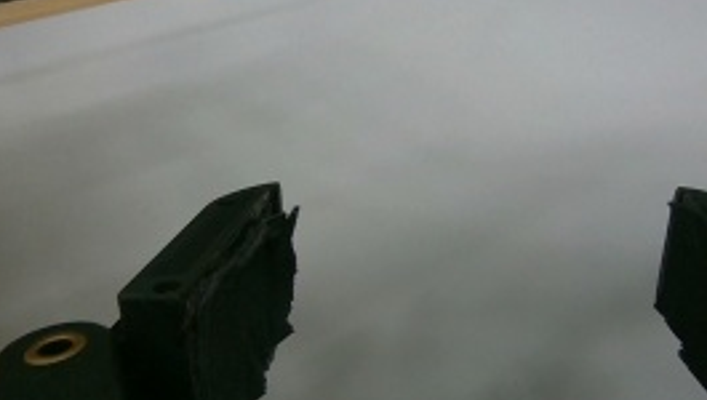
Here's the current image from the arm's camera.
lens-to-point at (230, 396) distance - 3.1 in
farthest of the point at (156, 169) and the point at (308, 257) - the point at (156, 169)
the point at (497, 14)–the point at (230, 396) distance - 14.9 in
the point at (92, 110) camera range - 13.0 in
